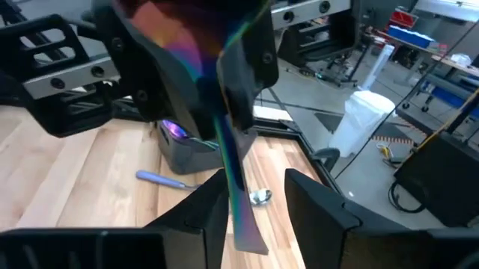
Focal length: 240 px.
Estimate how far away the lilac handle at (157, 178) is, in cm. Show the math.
Real size ≈ 9.9 cm
Endpoints: (136, 173), (186, 186)
Size in pixels = √((186 − 136)² + (186 − 173)²) = 52 px
Distance from the camera = focal length × real size ÷ size in pixels = 240 × 9.9 ÷ 52 = 45.7 cm
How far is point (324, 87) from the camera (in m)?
4.41
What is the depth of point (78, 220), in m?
0.36
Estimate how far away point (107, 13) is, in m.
0.10
